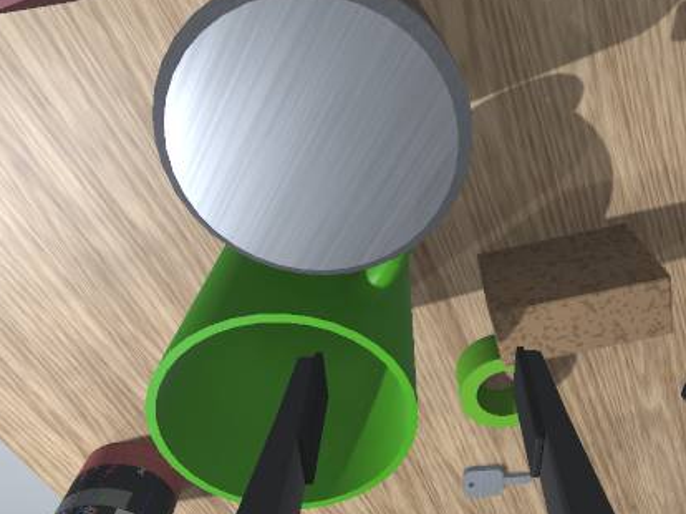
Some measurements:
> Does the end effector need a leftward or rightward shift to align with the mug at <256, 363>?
That's left.
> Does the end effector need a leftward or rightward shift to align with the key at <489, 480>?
That's right.
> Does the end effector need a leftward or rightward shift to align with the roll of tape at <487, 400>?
That's right.
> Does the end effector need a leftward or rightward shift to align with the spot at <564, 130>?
That's right.
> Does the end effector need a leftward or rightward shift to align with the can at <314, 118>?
That's left.
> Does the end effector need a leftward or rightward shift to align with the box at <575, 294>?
That's right.
